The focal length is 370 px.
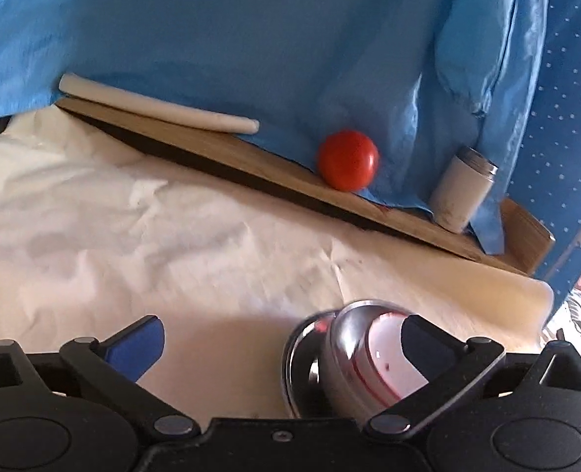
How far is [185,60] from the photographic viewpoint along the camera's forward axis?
369 millimetres

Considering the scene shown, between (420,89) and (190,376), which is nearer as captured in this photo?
(190,376)

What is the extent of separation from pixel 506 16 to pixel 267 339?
372 mm

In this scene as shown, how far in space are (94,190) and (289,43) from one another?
0.267 m

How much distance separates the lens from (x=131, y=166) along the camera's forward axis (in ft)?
1.258

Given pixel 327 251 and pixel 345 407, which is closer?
pixel 345 407

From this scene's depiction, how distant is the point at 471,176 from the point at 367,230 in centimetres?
15.6

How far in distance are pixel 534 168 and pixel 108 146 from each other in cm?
63.0

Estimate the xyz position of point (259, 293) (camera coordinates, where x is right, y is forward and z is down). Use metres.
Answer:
(-0.026, 0.311, 0.049)

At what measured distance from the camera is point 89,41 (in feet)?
1.006

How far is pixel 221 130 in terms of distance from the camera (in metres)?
0.400

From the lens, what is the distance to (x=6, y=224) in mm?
224

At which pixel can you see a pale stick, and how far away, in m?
(155,110), 0.356 m

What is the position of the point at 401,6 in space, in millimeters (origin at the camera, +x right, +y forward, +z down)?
(123, 331, -249)

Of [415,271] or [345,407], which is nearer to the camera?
[345,407]

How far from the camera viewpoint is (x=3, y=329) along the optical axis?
16.3 cm

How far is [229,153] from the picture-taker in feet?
1.233

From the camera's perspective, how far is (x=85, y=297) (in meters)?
0.218
